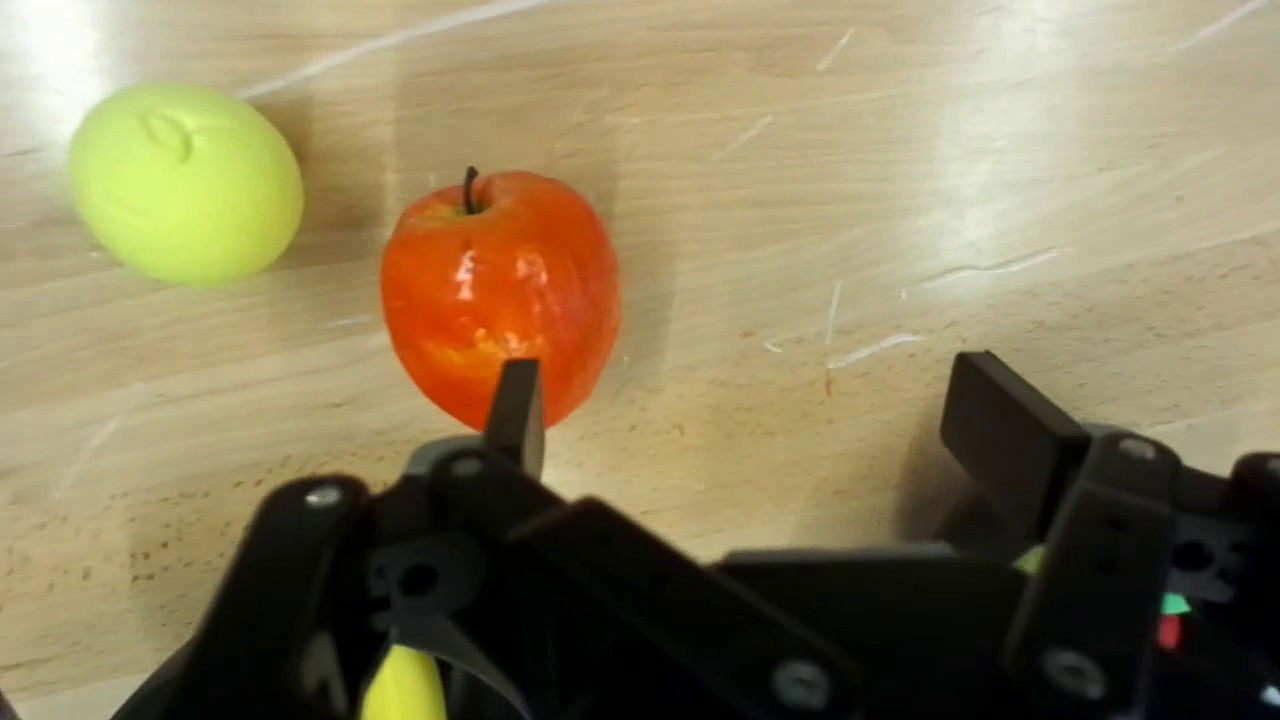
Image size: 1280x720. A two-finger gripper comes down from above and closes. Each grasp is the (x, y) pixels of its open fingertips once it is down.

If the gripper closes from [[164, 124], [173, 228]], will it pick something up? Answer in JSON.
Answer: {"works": false, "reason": "too_narrow"}

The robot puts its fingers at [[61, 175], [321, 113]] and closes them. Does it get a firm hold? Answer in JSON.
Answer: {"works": true}

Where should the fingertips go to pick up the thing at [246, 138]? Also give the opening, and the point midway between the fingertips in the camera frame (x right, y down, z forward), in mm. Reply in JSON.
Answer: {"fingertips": [[136, 44], [270, 301]], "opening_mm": 81, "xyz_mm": [-136, -53, 226]}

